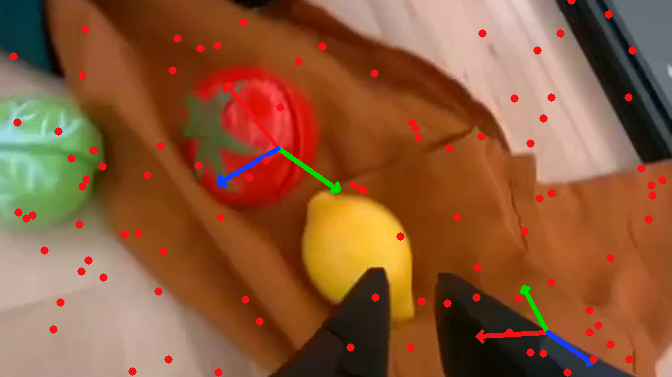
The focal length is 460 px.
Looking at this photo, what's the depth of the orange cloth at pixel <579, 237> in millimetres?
232
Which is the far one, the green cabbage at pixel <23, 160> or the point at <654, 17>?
point at <654, 17>
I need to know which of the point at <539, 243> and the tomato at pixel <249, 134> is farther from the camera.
point at <539, 243>
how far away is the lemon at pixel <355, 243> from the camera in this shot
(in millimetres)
177
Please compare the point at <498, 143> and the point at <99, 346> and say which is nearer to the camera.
point at <99, 346>
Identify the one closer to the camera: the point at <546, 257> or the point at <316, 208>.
point at <316, 208>
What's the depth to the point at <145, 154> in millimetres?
195
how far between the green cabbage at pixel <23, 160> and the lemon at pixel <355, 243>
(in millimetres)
124
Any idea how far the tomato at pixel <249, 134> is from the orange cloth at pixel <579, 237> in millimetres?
175
